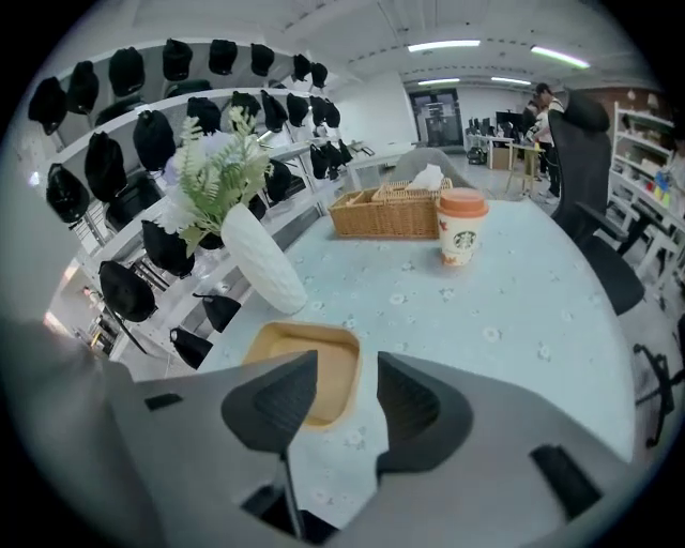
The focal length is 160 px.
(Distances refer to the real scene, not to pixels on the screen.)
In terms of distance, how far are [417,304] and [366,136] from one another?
222.72 inches

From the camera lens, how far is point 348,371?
197mm

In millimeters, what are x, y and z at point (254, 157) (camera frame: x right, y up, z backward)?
(-116, 146, -161)

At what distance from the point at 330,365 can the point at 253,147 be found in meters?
0.304

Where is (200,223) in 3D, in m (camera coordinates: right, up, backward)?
(-0.194, 0.068, -0.167)

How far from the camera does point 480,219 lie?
19.4 cm

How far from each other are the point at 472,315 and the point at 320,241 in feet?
1.407

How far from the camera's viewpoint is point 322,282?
34.9 centimetres

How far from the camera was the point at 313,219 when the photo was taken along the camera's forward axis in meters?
2.179

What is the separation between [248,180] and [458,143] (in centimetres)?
731.5

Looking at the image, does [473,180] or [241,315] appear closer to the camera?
[241,315]

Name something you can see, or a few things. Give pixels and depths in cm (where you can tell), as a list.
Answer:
- container (337, 369): 20.3 cm
- table (514, 320)

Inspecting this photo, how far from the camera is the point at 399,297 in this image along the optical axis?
0.860 ft

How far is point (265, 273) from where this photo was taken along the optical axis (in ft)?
0.789

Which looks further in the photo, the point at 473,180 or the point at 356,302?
the point at 473,180

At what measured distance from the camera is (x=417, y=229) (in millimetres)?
354

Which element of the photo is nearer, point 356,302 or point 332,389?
point 332,389

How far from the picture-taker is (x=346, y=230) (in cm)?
45.7
